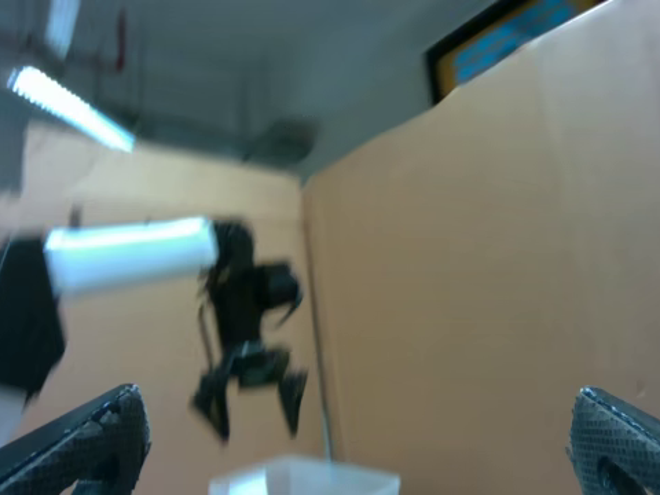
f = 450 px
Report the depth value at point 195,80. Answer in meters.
3.079 m.
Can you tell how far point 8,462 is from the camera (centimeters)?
6.5 cm.
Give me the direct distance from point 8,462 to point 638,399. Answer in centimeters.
68.3 cm.
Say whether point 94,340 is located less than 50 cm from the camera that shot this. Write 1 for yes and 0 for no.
0
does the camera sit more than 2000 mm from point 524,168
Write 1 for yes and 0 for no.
0
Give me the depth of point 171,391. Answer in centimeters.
92.8 cm.
